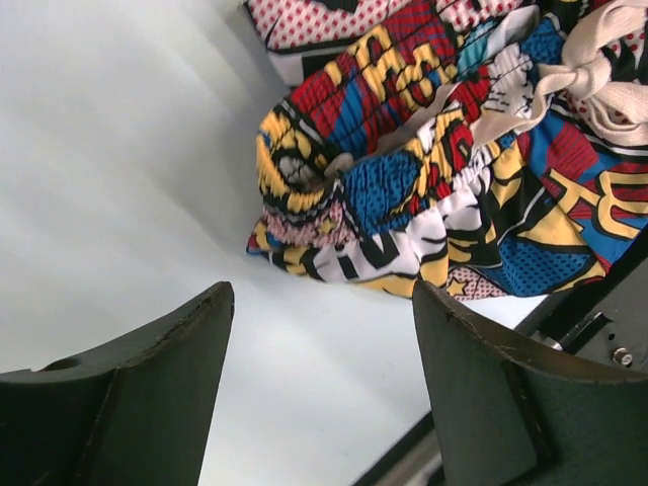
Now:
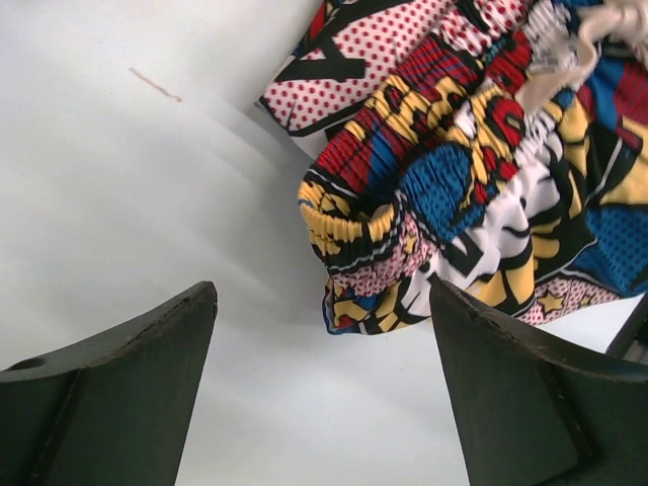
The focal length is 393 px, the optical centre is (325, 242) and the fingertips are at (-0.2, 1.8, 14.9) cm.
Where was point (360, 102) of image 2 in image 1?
[343, 41]
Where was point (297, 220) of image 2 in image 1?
[251, 145]
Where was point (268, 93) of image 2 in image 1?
[254, 1]
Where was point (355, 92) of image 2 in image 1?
[341, 27]
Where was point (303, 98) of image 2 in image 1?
[287, 17]
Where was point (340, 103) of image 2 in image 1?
[323, 34]
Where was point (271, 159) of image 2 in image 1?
[241, 76]
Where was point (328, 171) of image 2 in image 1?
[299, 108]
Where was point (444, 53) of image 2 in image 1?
[432, 19]
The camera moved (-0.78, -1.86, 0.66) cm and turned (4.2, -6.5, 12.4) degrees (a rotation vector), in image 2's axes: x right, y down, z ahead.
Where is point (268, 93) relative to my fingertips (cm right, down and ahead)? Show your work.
In image 1: (254, 1)
Lens distortion: small
With the camera's turn undone = (254, 1) rotated by (-4.2, 6.5, -12.4) degrees = (257, 58)
Parallax in y = 58 − 93 = -35 px
Pixels from centre = 58 − 242 = -184 px
Depth = (focal length × move down − pixels from centre × move ahead) ÷ parallax = (393 × (-1.86) − (-184) × 0.66) ÷ (-35) = (-730.98 − (-121.44)) ÷ (-35) = -609.54 ÷ (-35) = 17.4 cm
Right of the camera = (x − centre x) × depth ÷ focal length = (268 − 325) × 17.4 ÷ 393 = -2.5 cm
Down from the camera = (y − centre y) × depth ÷ focal length = (93 − 242) × 17.4 ÷ 393 = -6.6 cm
Offset = (right, down, depth) − fingertips = (-2.5, -6.6, 17.4) − (-0.2, 1.8, 14.9) = (-2.3, -8.4, 2.5) cm
Between the fingers? no
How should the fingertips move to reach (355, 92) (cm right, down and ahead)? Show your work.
In image 1: (341, 27)
Lens distortion: small
With the camera's turn undone = (341, 27) rotated by (-4.2, 6.5, -12.4) degrees = (342, 59)
Parallax in y = 59 − 92 = -33 px
Pixels from centre = 59 − 242 = -183 px
Depth = (focal length × move down − pixels from centre × move ahead) ÷ parallax = (393 × (-1.86) − (-183) × 0.66) ÷ (-33) = (-730.98 − (-120.78)) ÷ (-33) = -610.2 ÷ (-33) = 18.5 cm
Right of the camera = (x − centre x) × depth ÷ focal length = (355 − 325) × 18.5 ÷ 393 = 1.4 cm
Down from the camera = (y − centre y) × depth ÷ focal length = (92 − 242) × 18.5 ÷ 393 = -7.1 cm
Offset = (right, down, depth) − fingertips = (1.4, -7.1, 18.5) − (-0.2, 1.8, 14.9) = (1.6, -8.9, 3.6) cm
Between the fingers? no
